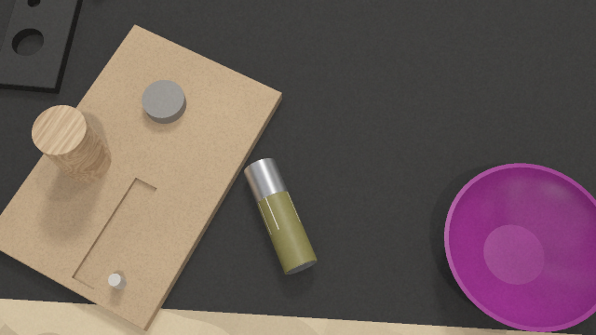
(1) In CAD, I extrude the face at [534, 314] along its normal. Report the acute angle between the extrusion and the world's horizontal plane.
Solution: About 43°
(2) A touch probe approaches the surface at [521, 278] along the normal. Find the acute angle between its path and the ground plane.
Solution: About 90°
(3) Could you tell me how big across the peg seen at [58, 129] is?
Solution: About 3.0 cm
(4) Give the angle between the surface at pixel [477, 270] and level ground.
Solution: About 39°
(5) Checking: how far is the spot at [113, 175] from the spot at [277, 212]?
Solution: About 10.9 cm
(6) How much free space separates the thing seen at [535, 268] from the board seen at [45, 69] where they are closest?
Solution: About 26.7 cm
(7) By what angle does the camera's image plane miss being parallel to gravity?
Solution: About 70°
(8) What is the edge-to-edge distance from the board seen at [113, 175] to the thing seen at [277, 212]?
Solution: About 0.5 cm
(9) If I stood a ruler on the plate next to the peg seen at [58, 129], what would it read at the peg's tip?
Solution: About 5.0 cm
